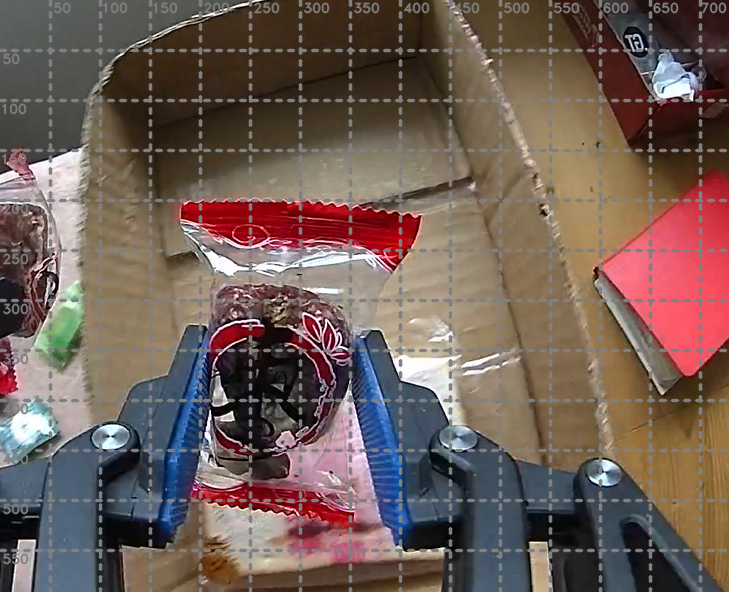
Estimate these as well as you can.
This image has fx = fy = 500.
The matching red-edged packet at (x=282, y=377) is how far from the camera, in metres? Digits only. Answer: 0.111
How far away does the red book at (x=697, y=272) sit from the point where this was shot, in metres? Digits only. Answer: 0.429
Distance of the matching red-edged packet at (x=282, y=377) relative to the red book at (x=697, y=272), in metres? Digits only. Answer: 0.481
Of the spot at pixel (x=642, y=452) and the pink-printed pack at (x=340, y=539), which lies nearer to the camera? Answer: pink-printed pack at (x=340, y=539)
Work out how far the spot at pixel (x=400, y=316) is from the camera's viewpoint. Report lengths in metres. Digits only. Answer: 0.225
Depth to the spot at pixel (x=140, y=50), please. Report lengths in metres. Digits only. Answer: 0.198
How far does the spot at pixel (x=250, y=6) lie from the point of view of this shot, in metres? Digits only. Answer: 0.195
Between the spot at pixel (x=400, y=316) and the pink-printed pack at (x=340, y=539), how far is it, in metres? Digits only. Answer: 0.100
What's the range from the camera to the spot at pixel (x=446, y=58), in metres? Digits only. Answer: 0.213
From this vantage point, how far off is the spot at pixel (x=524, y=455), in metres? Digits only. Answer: 0.204
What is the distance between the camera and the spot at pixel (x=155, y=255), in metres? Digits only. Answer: 0.230
